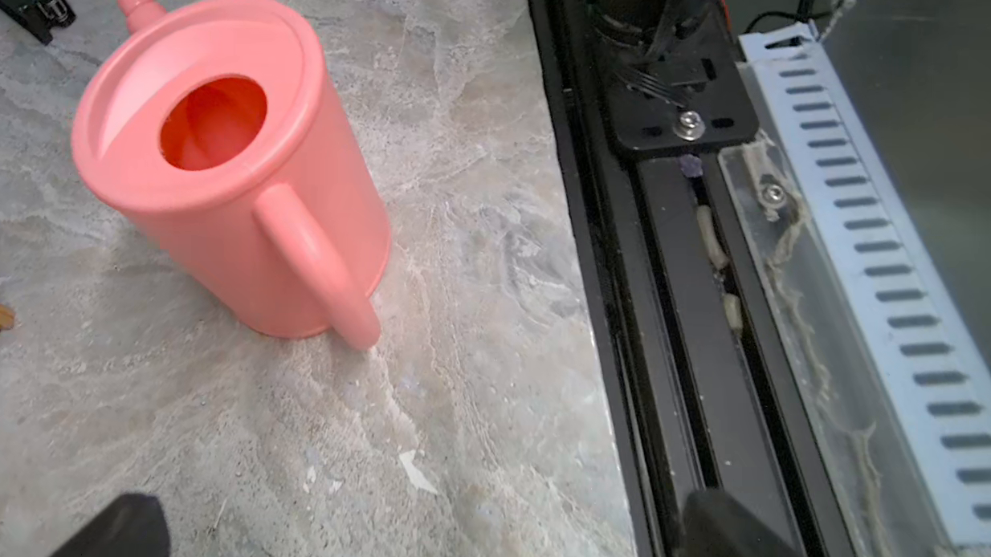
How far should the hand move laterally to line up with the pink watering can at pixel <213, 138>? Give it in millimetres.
Left by 79 mm
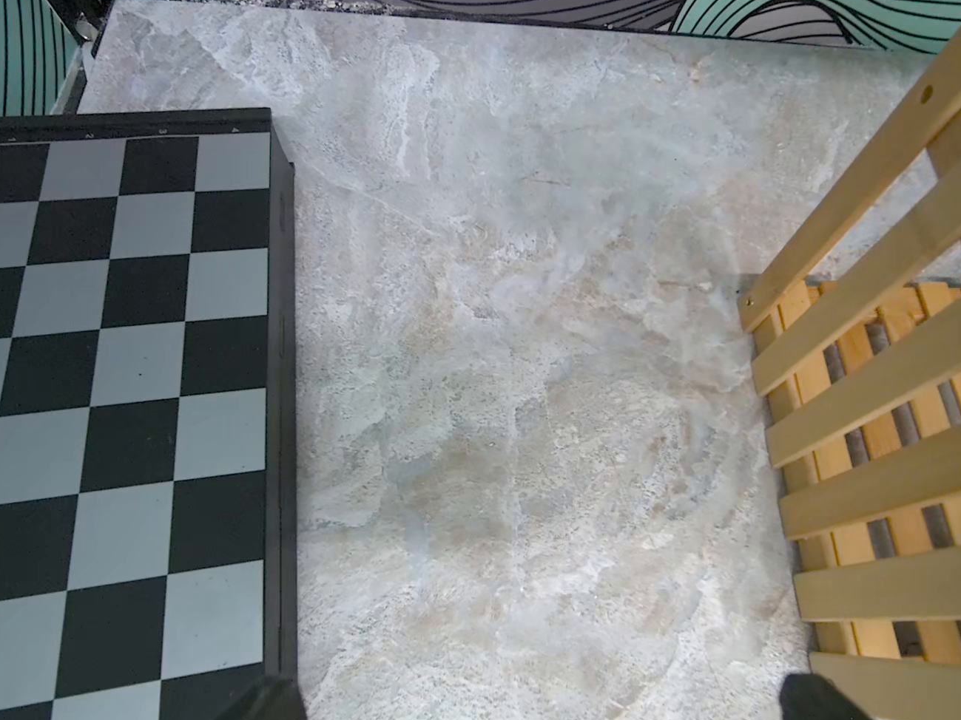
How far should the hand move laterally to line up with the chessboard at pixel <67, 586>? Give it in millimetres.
Left by 180 mm
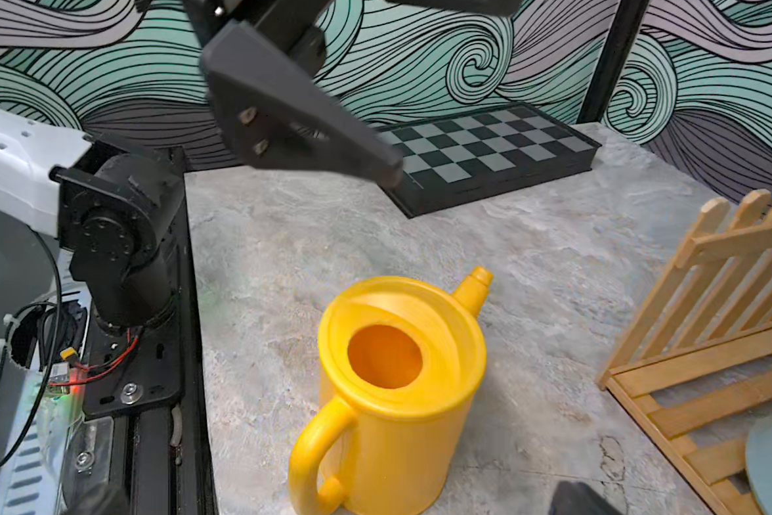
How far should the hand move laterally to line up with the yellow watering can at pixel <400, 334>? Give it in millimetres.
Right by 38 mm
